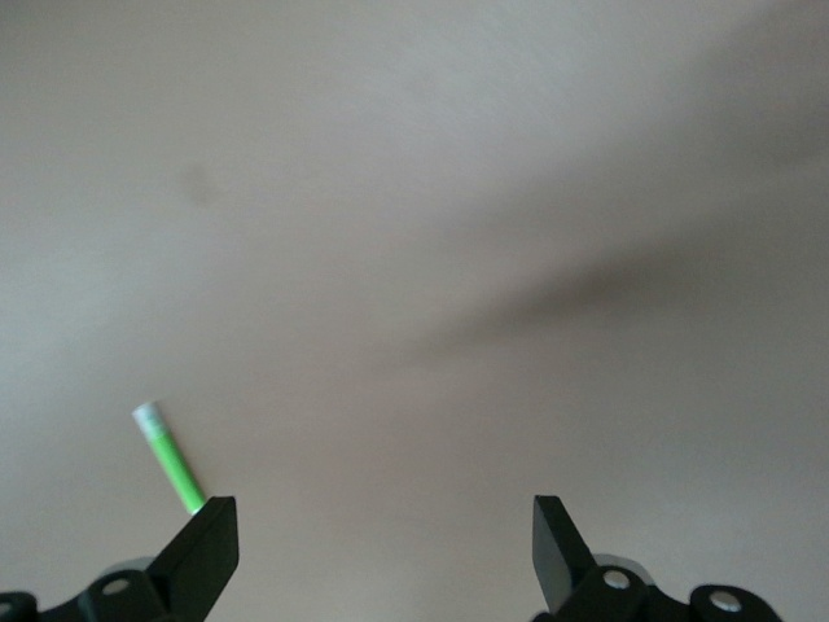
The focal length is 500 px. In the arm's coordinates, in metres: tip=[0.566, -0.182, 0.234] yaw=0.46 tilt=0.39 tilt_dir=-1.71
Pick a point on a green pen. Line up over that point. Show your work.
Green pen: at (148, 417)
Where the gripper would land: (476, 274)
Offset right in the image ≈ -0.329 m
Offset up in the image ≈ -0.169 m
Image right, in the arm's axes = (cos(yaw), sin(yaw)) = (cos(0.46), sin(0.46)) = (0.896, 0.444)
Image up, in the arm's axes = (-sin(yaw), cos(yaw)) = (-0.444, 0.896)
Move = offset right × image right + offset up × image up = -0.329 × (0.896, 0.444) + (-0.169) × (-0.444, 0.896) = (-0.220, -0.297) m
New position = tip + move = (0.566, -0.182) + (-0.220, -0.297) = (0.346, -0.479) m
Length of the move = √((-0.220)² + (-0.297)²) = 0.370 m
Already lined up (within 0.02 m)? 0.370 ≥ 0.02, so no
